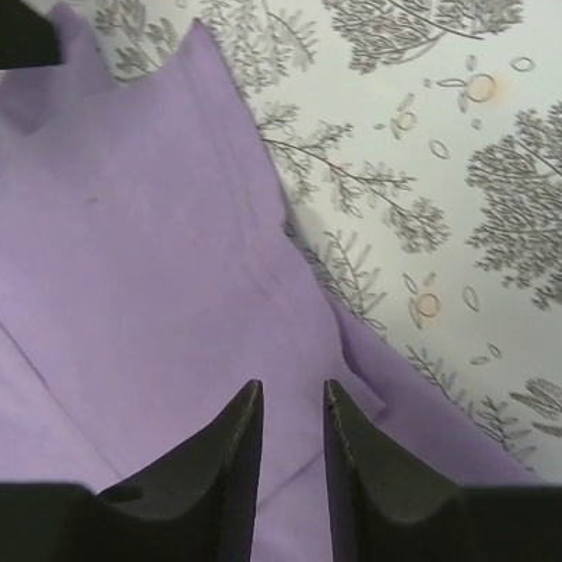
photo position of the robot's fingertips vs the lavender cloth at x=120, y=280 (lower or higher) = Lower.
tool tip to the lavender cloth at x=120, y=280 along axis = 8.6 cm.
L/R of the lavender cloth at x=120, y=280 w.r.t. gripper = Left.
